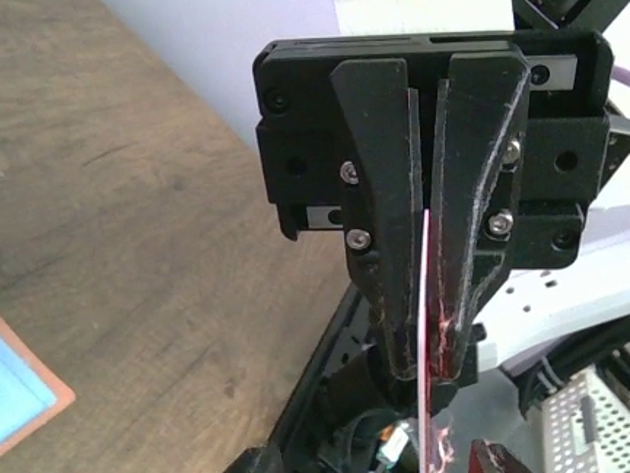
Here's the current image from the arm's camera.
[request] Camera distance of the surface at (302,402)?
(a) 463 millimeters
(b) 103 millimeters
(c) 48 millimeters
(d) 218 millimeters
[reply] a
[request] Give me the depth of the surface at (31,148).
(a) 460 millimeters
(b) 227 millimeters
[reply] a
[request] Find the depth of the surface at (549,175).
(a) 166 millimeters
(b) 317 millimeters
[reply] a
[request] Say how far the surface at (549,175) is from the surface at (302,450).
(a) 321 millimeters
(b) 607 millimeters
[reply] a
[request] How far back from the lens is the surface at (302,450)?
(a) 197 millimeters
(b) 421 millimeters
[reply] b
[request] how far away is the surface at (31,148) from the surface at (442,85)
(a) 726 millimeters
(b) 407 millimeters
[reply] b
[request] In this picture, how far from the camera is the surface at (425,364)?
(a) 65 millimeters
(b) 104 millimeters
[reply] b
